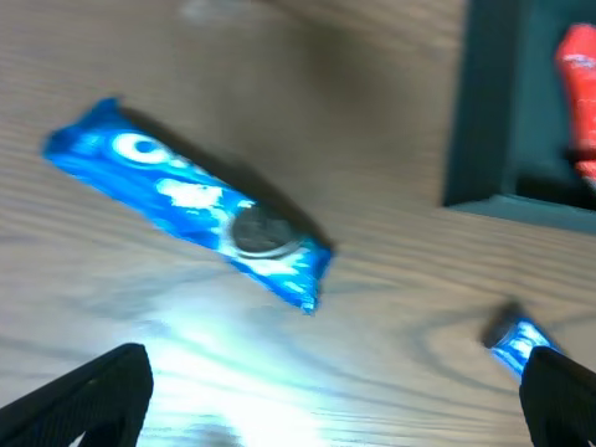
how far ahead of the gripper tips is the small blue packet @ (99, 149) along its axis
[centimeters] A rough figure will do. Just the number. 15
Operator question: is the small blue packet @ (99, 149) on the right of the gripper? no
